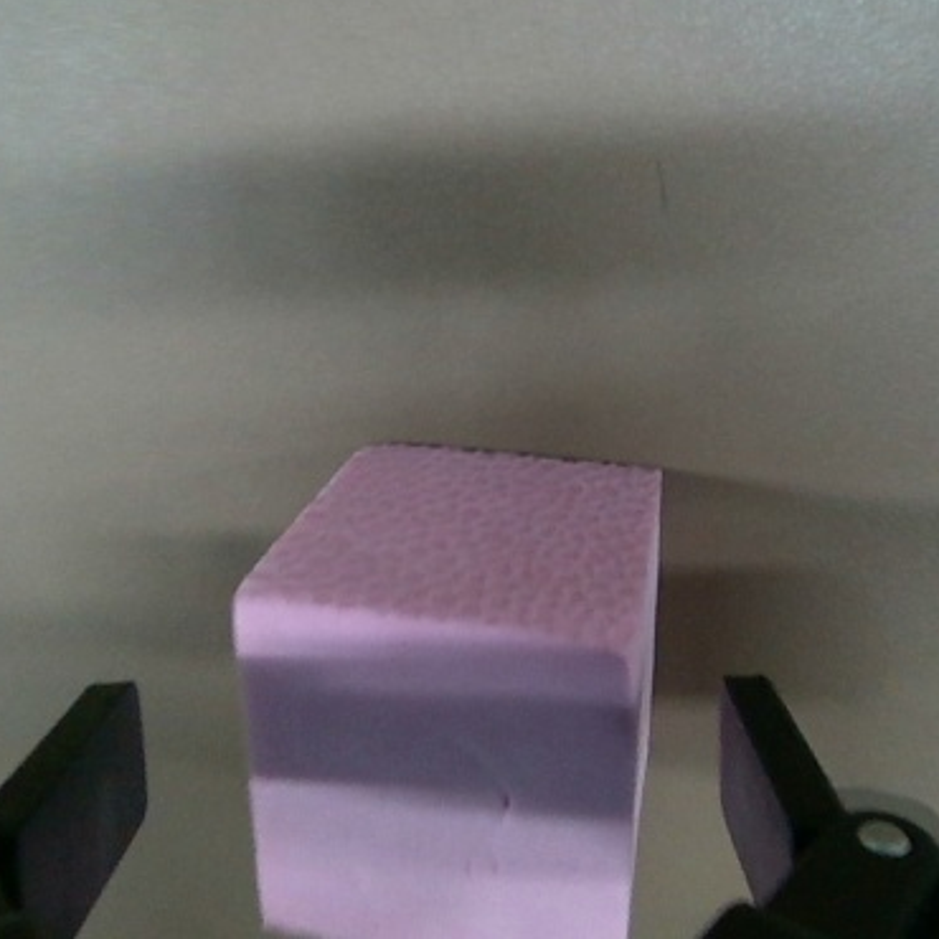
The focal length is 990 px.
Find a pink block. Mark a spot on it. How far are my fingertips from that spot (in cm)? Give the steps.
Where the fingertips would meet: pixel (433, 691), depth ~ 16.4 cm
Pink block: pixel (445, 633), depth ~ 13.1 cm
Forward = object depth - fingertip depth = 13.1 - 16.4 = -3.3 cm
Right of the fingertips ~ 0.4 cm
Down from the fingertips ~ -2.0 cm
Total distance = sqrt(forward**2 + right**2 + down**2) = sqrt((-3.3)**2 + 0.4**2 + (-2.0)**2) = 3.9 cm
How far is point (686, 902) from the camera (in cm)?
21.1
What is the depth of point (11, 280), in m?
0.210
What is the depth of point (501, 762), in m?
0.134
